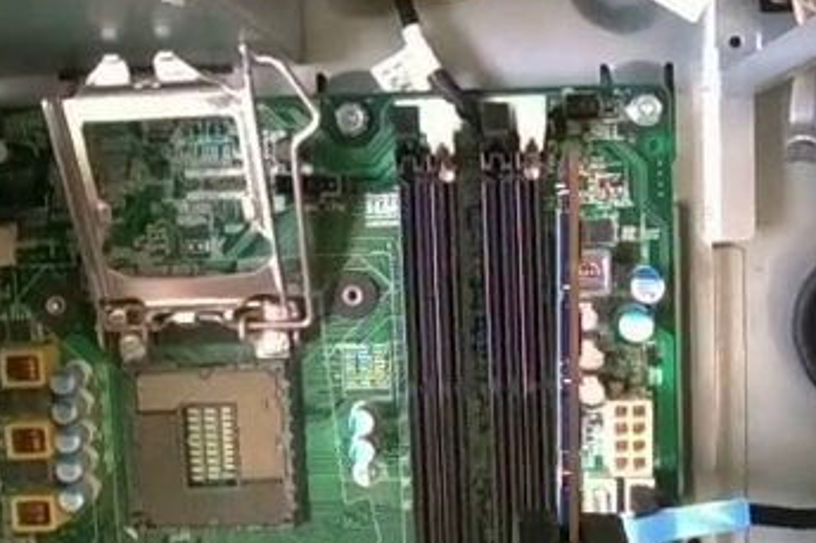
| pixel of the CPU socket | [207, 444] |
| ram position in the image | [563, 394] |
